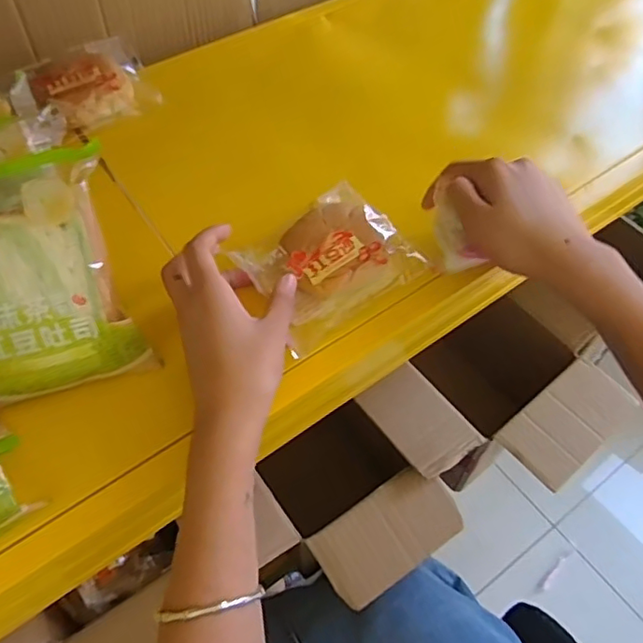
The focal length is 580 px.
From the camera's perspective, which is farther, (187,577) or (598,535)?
(598,535)

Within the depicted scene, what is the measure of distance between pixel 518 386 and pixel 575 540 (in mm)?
490

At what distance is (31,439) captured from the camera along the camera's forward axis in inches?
14.33

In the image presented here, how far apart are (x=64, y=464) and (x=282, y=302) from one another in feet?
0.559

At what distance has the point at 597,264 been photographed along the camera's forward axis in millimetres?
361

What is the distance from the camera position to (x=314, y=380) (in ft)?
1.361

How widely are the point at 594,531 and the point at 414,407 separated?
0.644 metres

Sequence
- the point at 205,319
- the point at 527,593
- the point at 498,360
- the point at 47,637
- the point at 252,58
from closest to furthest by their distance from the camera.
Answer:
the point at 205,319 → the point at 47,637 → the point at 252,58 → the point at 498,360 → the point at 527,593

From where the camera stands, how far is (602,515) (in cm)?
101.5

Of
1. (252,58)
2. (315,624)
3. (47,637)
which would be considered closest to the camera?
(47,637)

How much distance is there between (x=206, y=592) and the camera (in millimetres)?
288

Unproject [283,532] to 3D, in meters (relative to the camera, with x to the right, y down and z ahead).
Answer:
(-0.035, 0.194, 0.535)

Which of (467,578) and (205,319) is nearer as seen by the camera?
(205,319)

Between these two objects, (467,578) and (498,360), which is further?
(467,578)

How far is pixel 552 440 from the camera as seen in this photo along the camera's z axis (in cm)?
56.4

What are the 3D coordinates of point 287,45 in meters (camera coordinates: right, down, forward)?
(-0.036, -0.294, 0.620)

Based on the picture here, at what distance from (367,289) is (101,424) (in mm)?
201

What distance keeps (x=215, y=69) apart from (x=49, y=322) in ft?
1.153

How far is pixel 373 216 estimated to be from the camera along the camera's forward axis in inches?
17.08

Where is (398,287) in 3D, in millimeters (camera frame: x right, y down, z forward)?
(55, -24, 418)

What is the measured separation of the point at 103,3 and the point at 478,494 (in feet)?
3.074

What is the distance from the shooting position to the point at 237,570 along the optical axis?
30.2 centimetres

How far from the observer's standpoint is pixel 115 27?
589 millimetres
